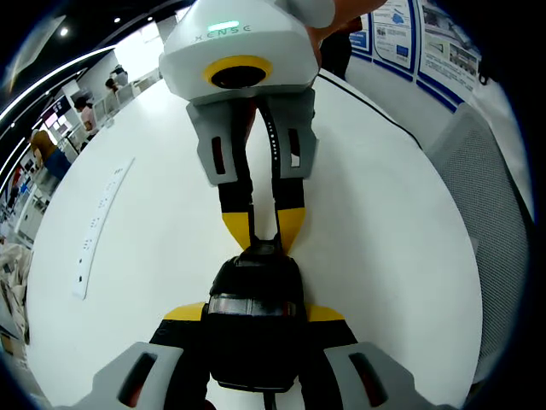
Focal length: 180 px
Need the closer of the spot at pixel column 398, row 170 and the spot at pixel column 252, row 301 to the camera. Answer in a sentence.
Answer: I'd say the spot at pixel column 252, row 301.
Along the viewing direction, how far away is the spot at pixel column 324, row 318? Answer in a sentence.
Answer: The camera is 7.9 cm from the spot at pixel column 324, row 318.
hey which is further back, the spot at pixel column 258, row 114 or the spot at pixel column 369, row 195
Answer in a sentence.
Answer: The spot at pixel column 258, row 114 is farther.
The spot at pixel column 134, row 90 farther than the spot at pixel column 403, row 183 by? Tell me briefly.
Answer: Close to 217.6 cm.
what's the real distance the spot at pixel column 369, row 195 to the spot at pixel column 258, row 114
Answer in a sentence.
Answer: The distance is about 25.1 cm.
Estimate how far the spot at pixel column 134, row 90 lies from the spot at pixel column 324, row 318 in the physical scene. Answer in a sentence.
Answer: I get 442.0 cm.
